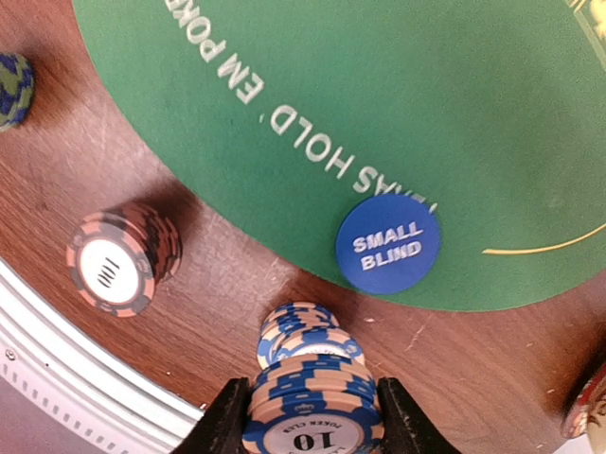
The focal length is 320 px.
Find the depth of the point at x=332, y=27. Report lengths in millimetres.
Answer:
roughly 113 millimetres
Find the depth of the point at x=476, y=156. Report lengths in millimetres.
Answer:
roughly 133 millimetres
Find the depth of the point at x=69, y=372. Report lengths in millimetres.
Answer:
roughly 163 millimetres
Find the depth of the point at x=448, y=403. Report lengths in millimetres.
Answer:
roughly 187 millimetres
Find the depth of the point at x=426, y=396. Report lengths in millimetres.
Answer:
roughly 182 millimetres
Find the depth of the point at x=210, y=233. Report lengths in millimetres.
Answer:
roughly 140 millimetres
